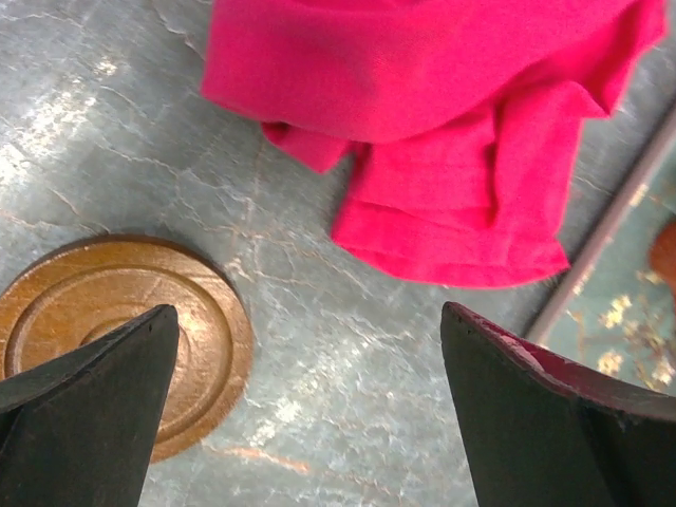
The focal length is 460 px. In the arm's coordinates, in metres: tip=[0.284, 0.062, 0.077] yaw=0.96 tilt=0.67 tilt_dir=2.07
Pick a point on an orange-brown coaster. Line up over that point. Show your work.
Orange-brown coaster: at (113, 275)
Spot straight below the gripper: (258, 255)
Offset right in the image ≈ -0.062 m
Offset up in the image ≈ 0.001 m
Image right, in the arm's axes = (cos(yaw), sin(yaw)) = (cos(0.96), sin(0.96)) = (0.574, 0.819)
Image up, in the arm's axes = (-sin(yaw), cos(yaw)) = (-0.819, 0.574)
Move = offset right × image right + offset up × image up = -0.062 × (0.574, 0.819) + 0.001 × (-0.819, 0.574) = (-0.036, -0.050) m
Goal = tip + move = (0.284, 0.062) + (-0.036, -0.050) = (0.248, 0.012) m
Distance to move = √((-0.036)² + (-0.050)²) = 0.062 m
Lined up before moving (within 0.02 m)? 0.062 ≥ 0.02, so no
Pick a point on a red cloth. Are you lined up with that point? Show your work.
Red cloth: at (449, 89)
Spot straight below the gripper: (258, 255)
Offset right in the image ≈ 0.068 m
Offset up in the image ≈ 0.071 m
Image right, in the arm's axes = (cos(yaw), sin(yaw)) = (cos(0.96), sin(0.96)) = (0.574, 0.819)
Image up, in the arm's axes = (-sin(yaw), cos(yaw)) = (-0.819, 0.574)
Move = offset right × image right + offset up × image up = 0.068 × (0.574, 0.819) + 0.071 × (-0.819, 0.574) = (-0.019, 0.096) m
Goal = tip + move = (0.284, 0.062) + (-0.019, 0.096) = (0.265, 0.158) m
Distance to move = √((-0.019)² + 0.096²) = 0.098 m
Lined up (within 0.02 m)? 0.098 ≥ 0.02, so no
